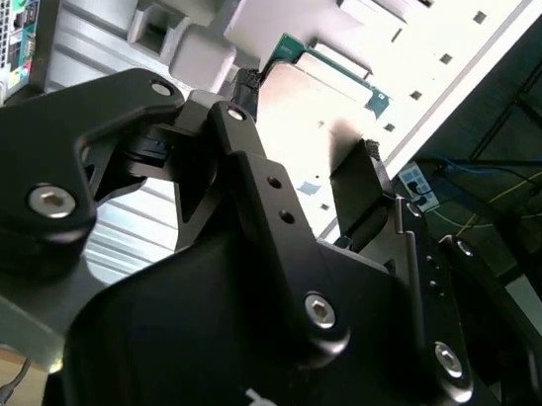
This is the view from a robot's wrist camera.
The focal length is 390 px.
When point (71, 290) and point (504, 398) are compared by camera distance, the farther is point (504, 398).
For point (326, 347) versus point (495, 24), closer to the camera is point (326, 347).
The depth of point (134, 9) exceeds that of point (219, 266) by twenty-five centimetres.
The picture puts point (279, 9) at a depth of thirty-two centimetres.
